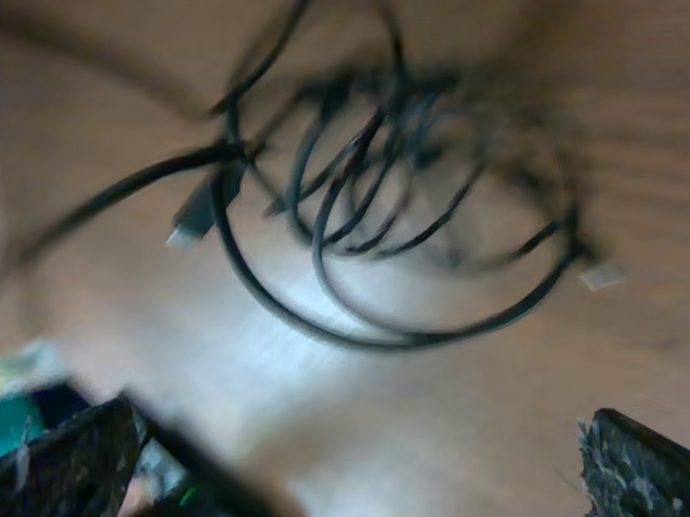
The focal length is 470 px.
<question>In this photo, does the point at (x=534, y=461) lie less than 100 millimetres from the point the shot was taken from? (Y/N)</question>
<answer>N</answer>
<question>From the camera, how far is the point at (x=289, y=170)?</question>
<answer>307 millimetres</answer>
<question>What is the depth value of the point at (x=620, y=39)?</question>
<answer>169 millimetres</answer>
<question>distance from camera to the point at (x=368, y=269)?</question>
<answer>280 millimetres</answer>
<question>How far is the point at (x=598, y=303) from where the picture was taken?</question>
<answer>195 millimetres</answer>
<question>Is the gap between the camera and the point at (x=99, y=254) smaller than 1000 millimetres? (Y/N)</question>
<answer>Y</answer>
